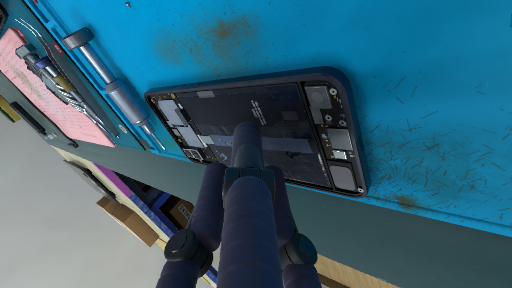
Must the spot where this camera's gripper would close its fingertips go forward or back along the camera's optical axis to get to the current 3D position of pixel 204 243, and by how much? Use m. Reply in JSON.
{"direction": "back", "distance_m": 0.027}

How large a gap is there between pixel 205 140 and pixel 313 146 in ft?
0.29

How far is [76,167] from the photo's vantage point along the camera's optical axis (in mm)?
794

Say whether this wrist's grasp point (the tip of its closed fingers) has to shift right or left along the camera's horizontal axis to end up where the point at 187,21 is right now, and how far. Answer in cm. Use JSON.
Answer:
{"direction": "left", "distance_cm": 2.8}

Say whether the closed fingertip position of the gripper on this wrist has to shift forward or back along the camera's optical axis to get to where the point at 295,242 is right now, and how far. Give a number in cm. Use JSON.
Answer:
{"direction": "back", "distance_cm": 2.9}

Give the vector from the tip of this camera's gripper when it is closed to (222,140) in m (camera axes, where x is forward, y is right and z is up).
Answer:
(0.040, -0.017, 0.017)

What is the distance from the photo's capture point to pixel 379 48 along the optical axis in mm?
84

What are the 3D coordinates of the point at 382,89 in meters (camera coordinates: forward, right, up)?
(0.093, 0.046, 0.020)

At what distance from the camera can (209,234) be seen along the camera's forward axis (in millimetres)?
101

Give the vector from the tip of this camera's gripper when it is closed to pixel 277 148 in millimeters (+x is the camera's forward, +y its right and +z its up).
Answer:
(11, 17, 13)

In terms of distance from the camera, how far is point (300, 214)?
0.20 metres

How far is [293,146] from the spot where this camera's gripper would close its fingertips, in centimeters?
2.9

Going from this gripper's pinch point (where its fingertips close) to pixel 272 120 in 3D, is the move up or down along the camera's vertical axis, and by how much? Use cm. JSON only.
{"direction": "up", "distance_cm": 2.7}

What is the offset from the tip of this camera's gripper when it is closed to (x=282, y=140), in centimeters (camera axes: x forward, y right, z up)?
(0.4, 1.9, 1.7)

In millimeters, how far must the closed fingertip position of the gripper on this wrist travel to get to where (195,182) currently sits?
183

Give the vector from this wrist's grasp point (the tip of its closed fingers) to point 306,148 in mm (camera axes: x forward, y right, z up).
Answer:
(-2, 31, 13)

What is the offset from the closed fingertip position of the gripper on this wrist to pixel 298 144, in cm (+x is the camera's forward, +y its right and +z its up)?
(-0.1, 2.7, 1.5)

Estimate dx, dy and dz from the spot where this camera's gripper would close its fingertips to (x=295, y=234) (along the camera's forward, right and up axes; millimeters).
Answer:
(-25, 22, -22)
